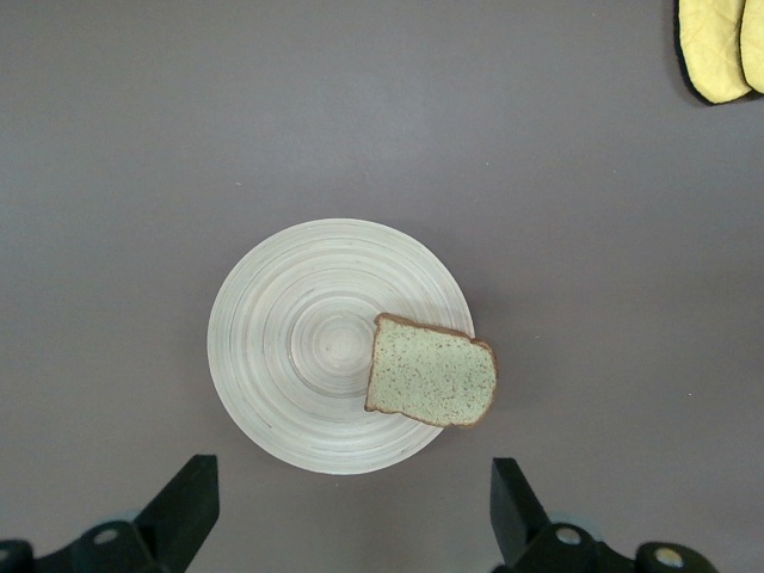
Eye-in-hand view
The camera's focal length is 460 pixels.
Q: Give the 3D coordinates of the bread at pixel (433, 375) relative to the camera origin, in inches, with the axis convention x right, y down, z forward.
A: (2.1, 3.6, 20.1)
